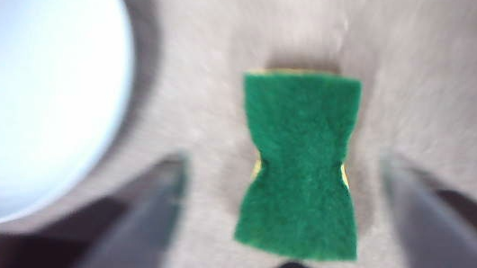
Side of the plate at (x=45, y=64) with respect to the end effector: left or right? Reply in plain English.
In this image, the plate sits on the gripper's left.
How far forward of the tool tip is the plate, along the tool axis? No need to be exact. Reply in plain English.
In the gripper's forward direction, the gap from the tips to the plate measures 14 cm.
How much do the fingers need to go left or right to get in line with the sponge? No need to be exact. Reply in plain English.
In the left-right direction, the sponge is displaced from the claw by 1 cm to the right.
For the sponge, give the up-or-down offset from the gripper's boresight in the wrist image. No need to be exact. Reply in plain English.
In the gripper's frame, the sponge sits relative to its pointing line, up or down, at 5 cm down.
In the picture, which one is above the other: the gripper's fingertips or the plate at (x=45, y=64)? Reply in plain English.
In the picture, the plate at (x=45, y=64) is above the gripper's fingertips.
